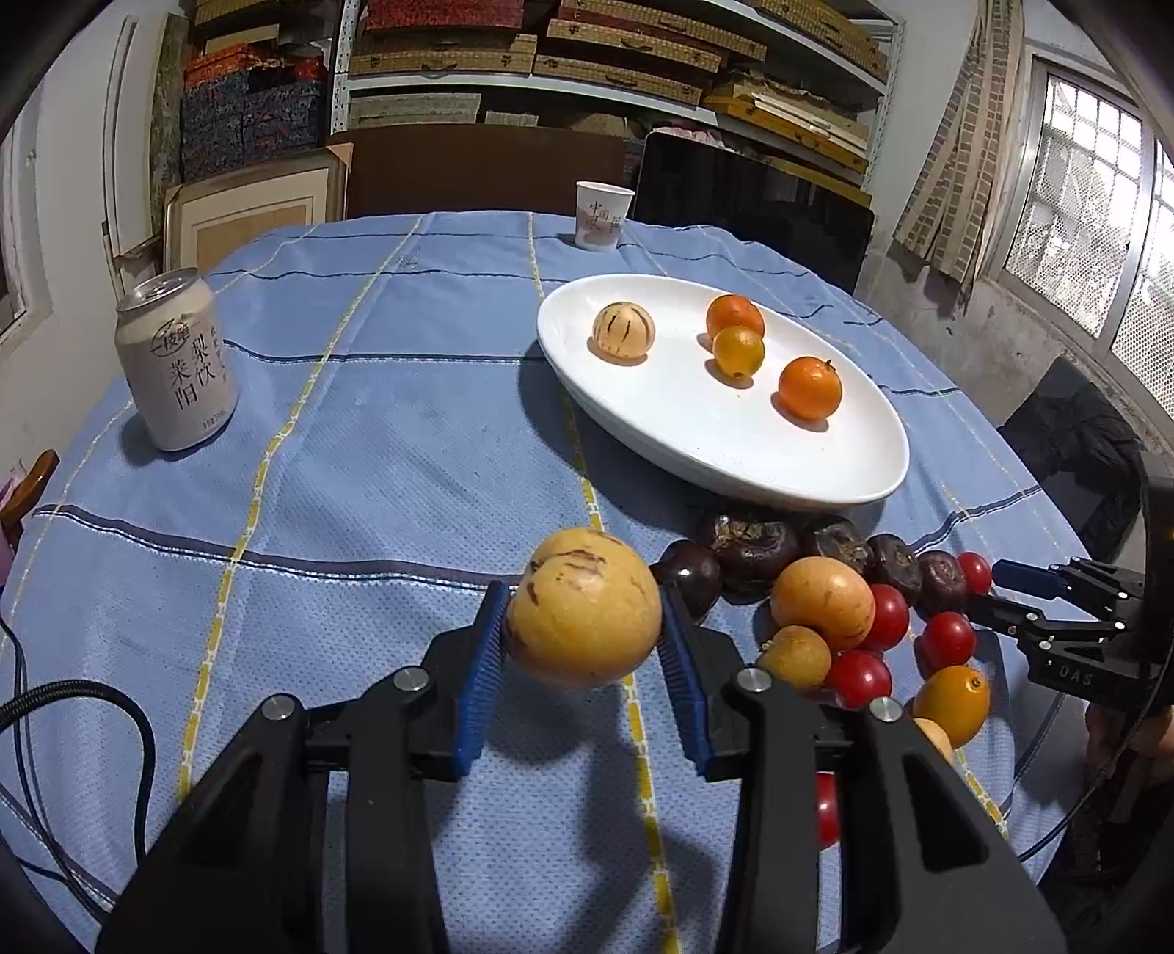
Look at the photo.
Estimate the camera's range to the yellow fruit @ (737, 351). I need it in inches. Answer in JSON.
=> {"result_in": 11.1}
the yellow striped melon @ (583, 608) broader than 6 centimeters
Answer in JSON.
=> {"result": false}
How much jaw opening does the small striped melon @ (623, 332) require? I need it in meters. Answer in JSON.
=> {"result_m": 0.040}
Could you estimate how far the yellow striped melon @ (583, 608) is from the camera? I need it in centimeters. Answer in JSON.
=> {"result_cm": 9.8}
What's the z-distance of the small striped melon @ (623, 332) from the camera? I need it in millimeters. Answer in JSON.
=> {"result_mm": 269}
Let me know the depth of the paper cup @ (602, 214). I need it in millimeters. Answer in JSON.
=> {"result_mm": 473}
